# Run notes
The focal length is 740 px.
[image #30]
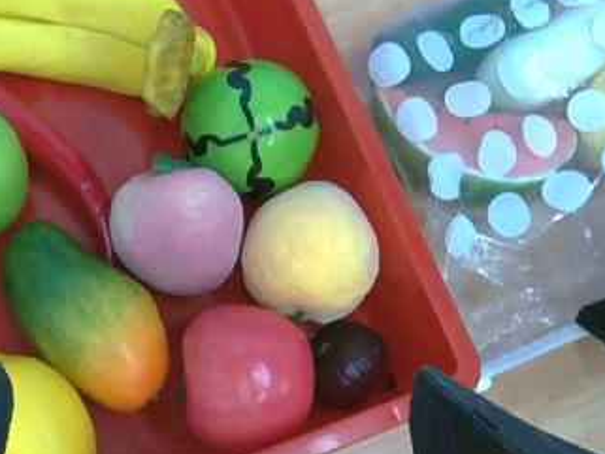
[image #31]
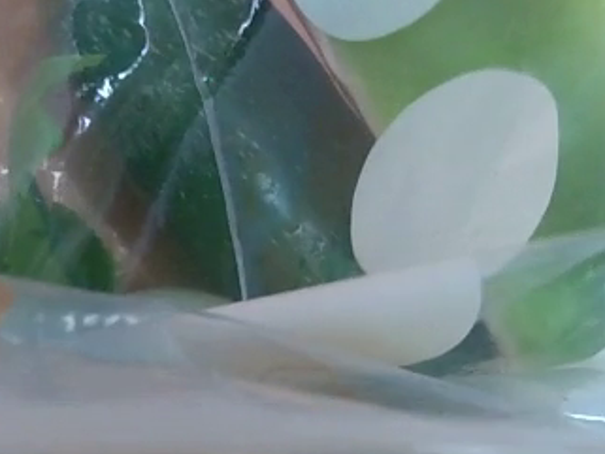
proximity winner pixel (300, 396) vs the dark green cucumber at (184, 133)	Pixel (300, 396).
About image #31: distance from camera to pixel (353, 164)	156mm.
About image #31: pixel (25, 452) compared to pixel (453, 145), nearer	Pixel (25, 452).
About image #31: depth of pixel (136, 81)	146mm.
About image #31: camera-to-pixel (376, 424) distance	106mm.
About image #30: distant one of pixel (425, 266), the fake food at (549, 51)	The fake food at (549, 51).
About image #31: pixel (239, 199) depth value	145mm.
